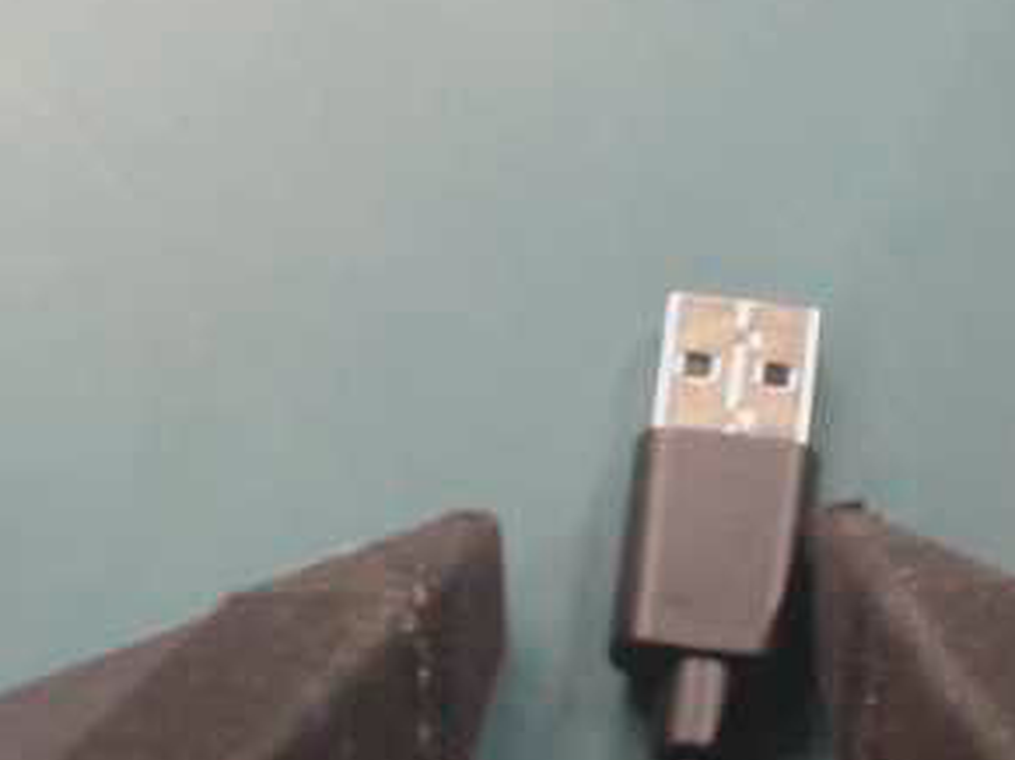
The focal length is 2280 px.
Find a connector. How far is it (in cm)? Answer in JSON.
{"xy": [722, 464], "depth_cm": 15.9}
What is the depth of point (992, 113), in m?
0.157
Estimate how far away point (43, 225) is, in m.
0.154
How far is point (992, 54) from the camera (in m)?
0.158
